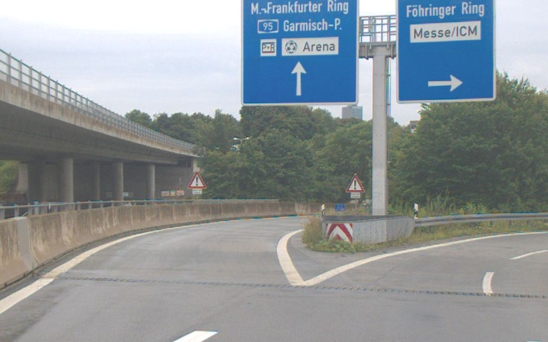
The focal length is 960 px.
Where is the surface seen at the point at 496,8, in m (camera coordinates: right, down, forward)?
(8.41, -5.87, 37.34)

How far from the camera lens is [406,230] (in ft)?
115

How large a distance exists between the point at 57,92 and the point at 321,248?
21.3 metres

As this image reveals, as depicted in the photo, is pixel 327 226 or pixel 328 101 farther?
pixel 328 101

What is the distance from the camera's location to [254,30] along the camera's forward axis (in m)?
39.2

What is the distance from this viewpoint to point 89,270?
20.2 meters

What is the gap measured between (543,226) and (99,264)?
2986 centimetres

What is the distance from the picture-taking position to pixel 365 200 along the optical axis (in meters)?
57.1

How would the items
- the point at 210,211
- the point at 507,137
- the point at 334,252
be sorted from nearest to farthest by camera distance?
the point at 334,252, the point at 507,137, the point at 210,211

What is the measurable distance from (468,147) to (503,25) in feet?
48.4

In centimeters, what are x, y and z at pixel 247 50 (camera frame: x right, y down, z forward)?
(-110, -468, 3924)

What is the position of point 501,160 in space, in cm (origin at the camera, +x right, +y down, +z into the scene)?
(1190, -51, 5152)

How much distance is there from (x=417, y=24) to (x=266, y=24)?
5982mm

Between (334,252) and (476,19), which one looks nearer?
(334,252)

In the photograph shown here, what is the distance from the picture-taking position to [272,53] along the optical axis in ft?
128

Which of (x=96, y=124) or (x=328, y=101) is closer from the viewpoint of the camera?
(x=328, y=101)

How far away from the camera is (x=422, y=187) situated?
53786 millimetres

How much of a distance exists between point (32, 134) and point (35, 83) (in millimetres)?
10801

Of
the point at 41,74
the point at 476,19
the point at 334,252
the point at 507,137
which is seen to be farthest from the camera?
the point at 507,137

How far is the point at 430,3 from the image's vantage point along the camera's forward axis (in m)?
37.8

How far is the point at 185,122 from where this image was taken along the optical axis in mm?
39200

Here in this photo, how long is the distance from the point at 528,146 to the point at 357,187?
10.3 m

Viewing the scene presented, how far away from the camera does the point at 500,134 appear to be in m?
52.0
